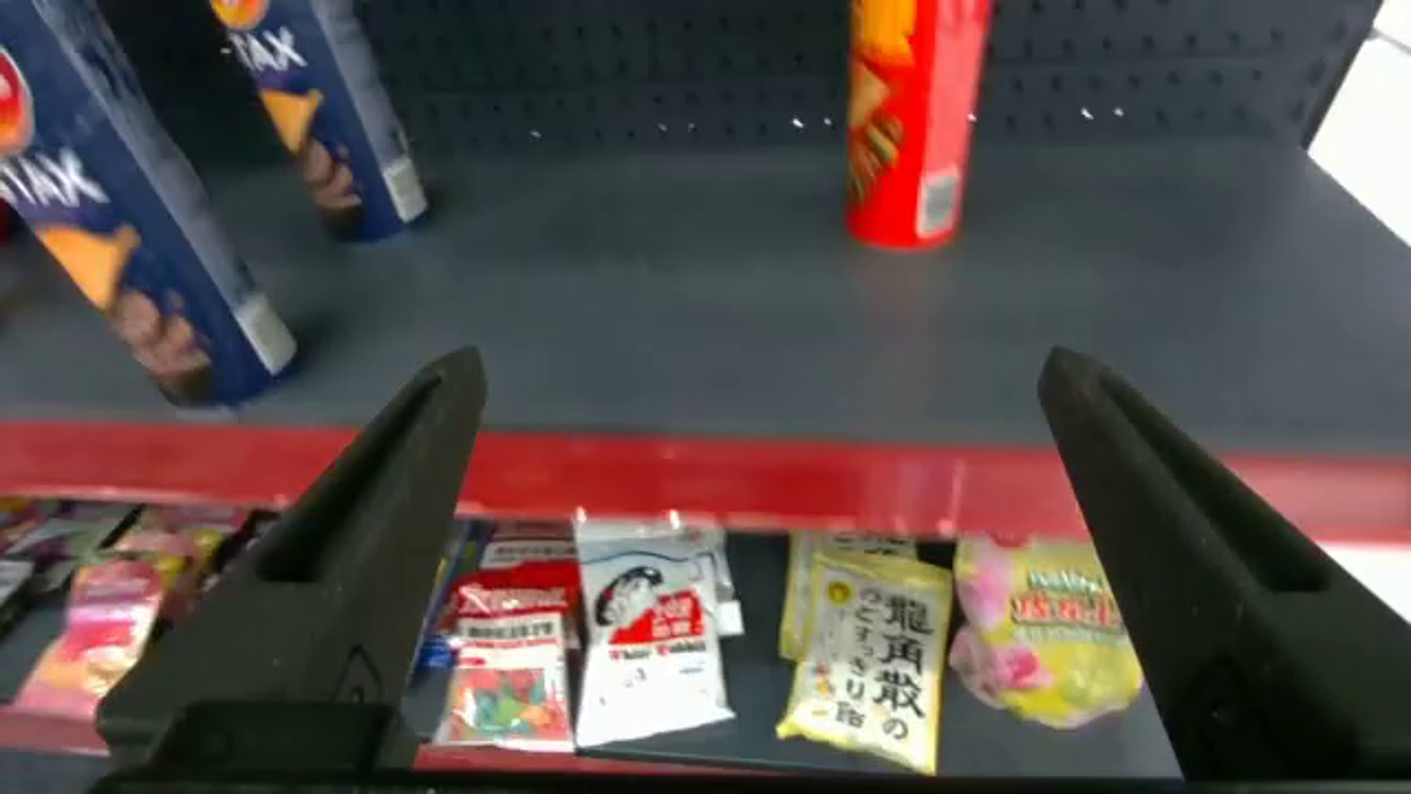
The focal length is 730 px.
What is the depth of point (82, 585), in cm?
76.8
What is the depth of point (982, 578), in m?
0.568
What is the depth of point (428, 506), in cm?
10.0
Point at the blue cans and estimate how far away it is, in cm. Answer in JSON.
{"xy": [135, 221], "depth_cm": 29.0}
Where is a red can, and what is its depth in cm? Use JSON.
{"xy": [913, 122], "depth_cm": 36.3}
